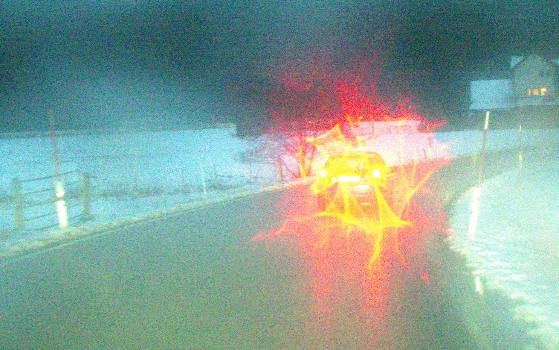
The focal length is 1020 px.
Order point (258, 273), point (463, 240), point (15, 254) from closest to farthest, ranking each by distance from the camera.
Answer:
point (258, 273) < point (15, 254) < point (463, 240)

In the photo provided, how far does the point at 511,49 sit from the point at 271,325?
1013cm

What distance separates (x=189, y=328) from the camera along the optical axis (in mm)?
9001

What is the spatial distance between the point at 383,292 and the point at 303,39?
56.9m

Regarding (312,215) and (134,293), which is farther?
(312,215)

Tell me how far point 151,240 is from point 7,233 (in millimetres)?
3315

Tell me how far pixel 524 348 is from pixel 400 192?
15.6 metres

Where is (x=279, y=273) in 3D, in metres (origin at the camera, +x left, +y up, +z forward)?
(0.00, -1.25, 13.04)

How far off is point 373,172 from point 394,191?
26.7 inches

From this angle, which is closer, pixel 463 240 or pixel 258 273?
pixel 258 273

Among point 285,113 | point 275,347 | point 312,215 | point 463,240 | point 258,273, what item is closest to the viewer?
point 275,347

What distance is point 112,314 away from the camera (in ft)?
31.8

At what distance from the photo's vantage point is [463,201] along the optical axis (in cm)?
1788

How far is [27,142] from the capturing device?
1881 cm

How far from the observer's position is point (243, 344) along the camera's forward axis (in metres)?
8.40

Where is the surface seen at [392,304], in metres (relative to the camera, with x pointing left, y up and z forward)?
(-1.18, -1.35, 10.74)

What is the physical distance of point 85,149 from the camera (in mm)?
19070

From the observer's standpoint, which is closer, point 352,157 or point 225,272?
point 225,272

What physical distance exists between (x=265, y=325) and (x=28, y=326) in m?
2.10

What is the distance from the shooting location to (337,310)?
33.9 ft

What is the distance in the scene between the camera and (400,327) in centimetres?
912

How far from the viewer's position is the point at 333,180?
2424 cm

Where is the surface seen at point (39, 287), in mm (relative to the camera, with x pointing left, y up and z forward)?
(2602, -1205, 11096)
